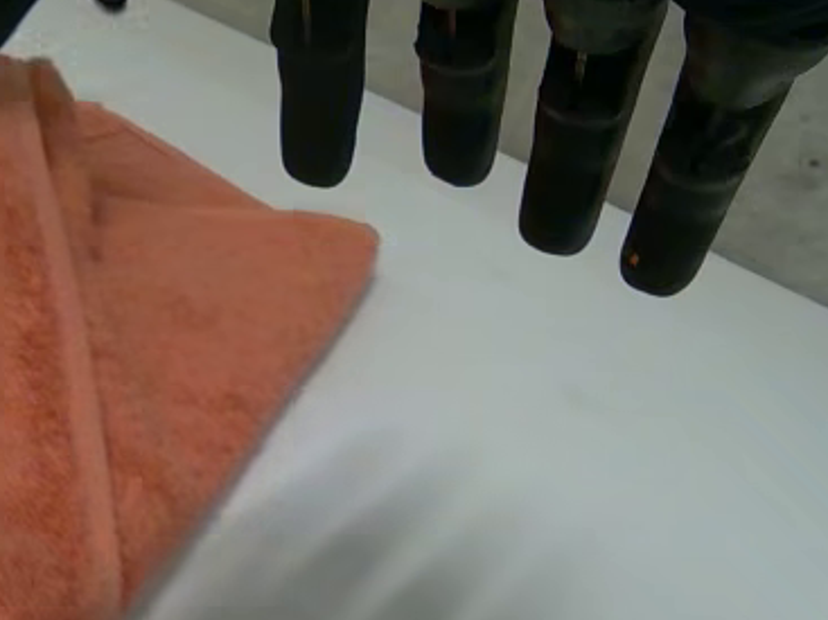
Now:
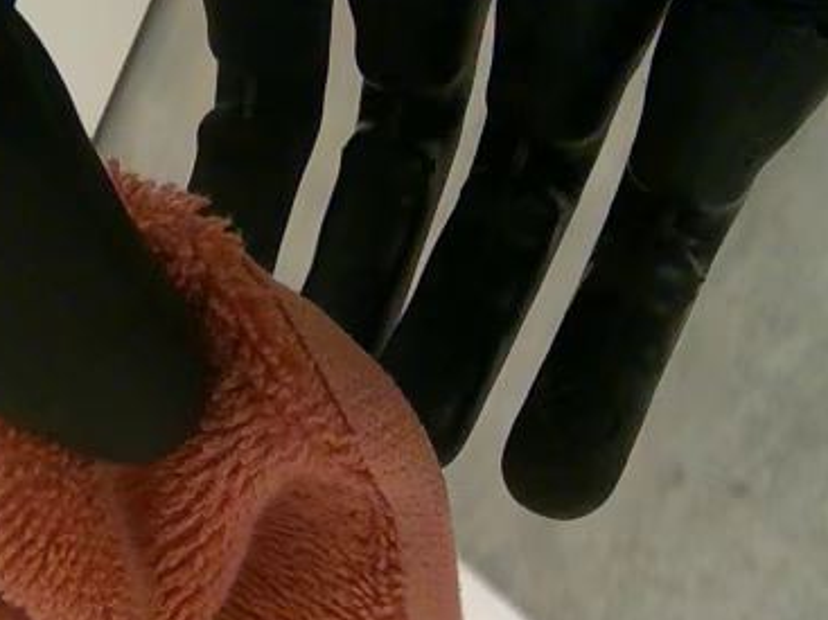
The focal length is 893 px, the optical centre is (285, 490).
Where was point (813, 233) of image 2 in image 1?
out of view
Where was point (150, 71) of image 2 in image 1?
out of view
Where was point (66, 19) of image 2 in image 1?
out of view
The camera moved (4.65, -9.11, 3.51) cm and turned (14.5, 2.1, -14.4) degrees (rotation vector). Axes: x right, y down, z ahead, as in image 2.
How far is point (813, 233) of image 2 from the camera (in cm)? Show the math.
Match in image 1: out of view, so can't triangulate
Depth: about 55.7 cm
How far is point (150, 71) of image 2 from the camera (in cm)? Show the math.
Match in image 1: out of view, so can't triangulate
Depth: about 89.0 cm
